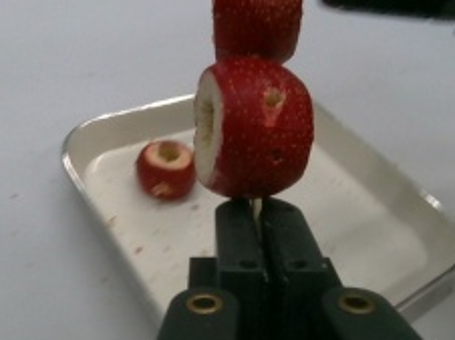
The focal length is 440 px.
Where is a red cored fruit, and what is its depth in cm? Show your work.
Location: (252, 99)
Opposite edges: (253, 59), (253, 198)
Size in the image = 198 − 59 = 139 px
Actual size ≈ 2.8 cm
Distance from the camera = focal length × actual size ÷ size in the image = 440 × 2.8 ÷ 139 = 8.9 cm
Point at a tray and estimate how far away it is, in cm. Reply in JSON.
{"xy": [389, 236], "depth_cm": 21.5}
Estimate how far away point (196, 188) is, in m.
0.214
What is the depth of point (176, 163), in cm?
19.7
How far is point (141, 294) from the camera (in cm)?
15.5
